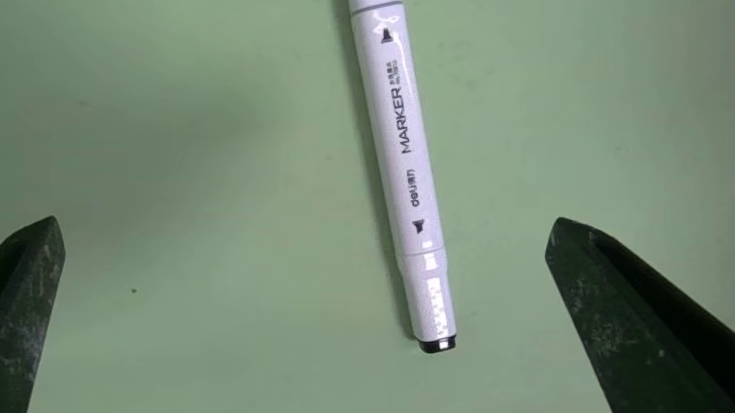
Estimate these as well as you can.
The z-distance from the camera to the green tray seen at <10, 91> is 19.9 cm.
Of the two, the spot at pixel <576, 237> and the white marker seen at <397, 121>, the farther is the white marker seen at <397, 121>.
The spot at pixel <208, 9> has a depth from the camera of 21.4 cm.
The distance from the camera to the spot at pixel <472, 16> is 23.7 cm.
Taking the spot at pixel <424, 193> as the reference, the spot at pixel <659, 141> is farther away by 3.8 cm.
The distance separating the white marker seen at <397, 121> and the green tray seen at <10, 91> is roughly 12.6 cm.
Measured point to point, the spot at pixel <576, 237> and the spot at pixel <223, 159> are 13.2 cm apart.
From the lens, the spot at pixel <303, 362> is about 23.3 cm away.
